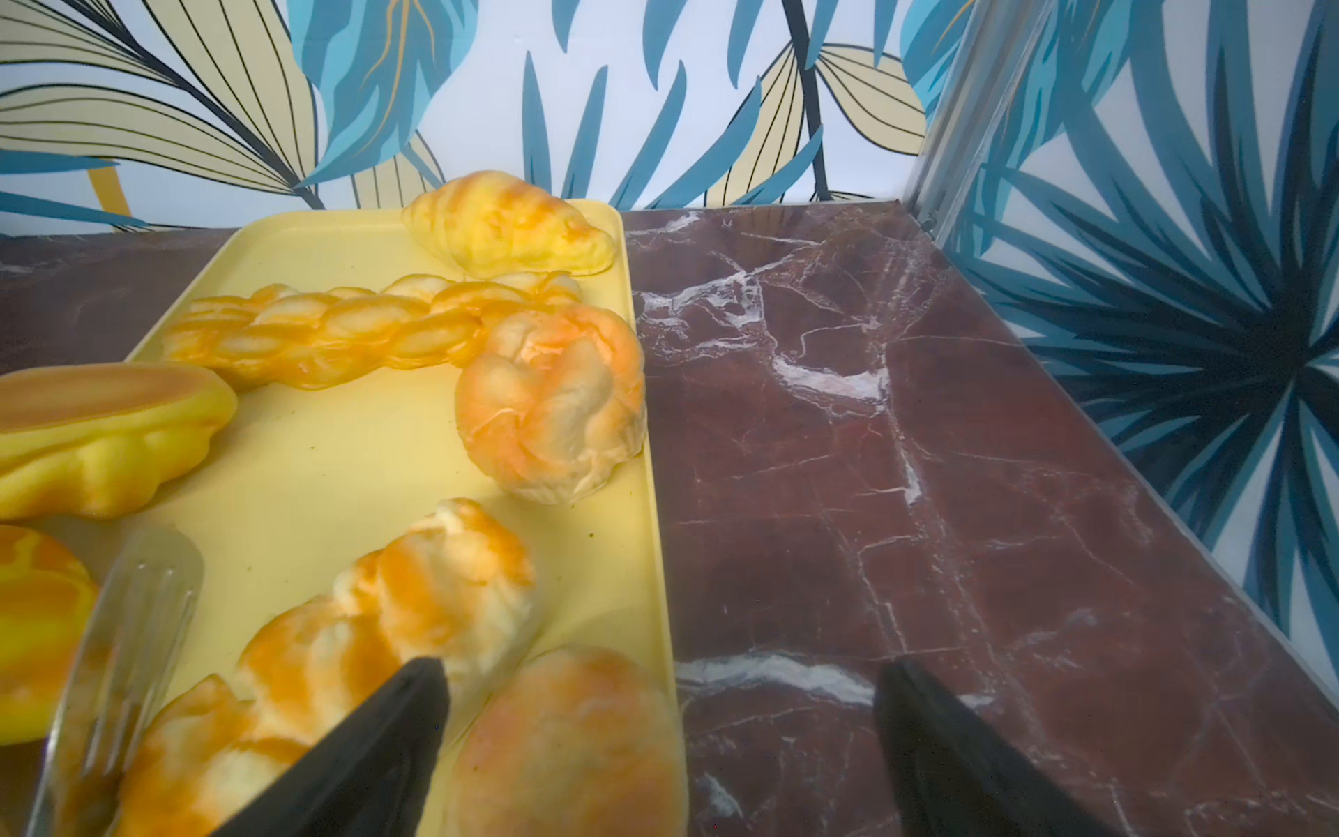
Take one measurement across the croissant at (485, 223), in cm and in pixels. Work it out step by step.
Physical size ≈ 12.2 cm
Endpoints: (407, 226), (587, 221)
Size in pixels = √((587 - 407)² + (226 - 221)²) = 180 px
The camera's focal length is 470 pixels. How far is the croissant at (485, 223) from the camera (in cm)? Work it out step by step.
Distance = focal length · physical size / size in pixels = 470 · 12.2 / 180 = 31.9 cm
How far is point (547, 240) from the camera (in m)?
0.301
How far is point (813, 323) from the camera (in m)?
0.301
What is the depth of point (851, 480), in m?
0.227
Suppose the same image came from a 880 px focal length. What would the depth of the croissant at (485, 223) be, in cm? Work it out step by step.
Distance = focal length · physical size / size in pixels = 880 · 12.2 / 180 = 59.6 cm
